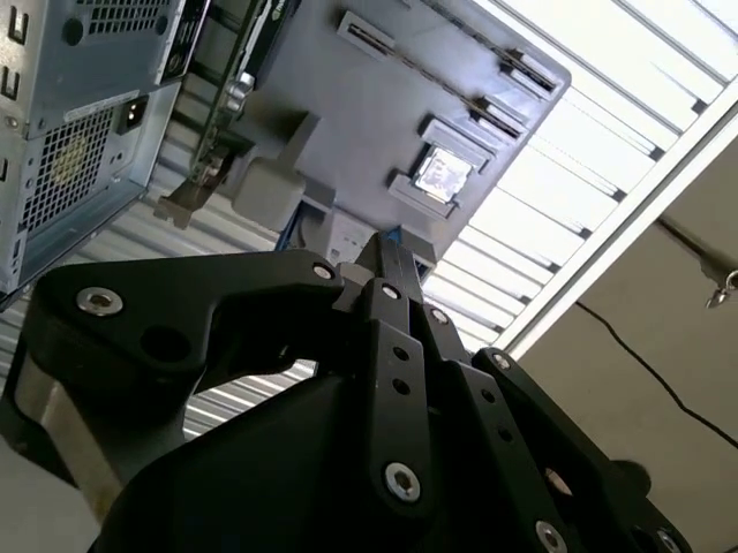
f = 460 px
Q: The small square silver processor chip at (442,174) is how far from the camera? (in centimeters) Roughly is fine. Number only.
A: 34
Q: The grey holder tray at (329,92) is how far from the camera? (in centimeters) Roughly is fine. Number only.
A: 32
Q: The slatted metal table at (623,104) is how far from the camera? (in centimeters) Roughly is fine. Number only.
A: 33
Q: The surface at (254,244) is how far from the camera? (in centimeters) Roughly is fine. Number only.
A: 40
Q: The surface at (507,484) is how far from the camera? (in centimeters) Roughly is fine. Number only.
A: 7
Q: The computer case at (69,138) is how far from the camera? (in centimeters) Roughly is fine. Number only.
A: 24
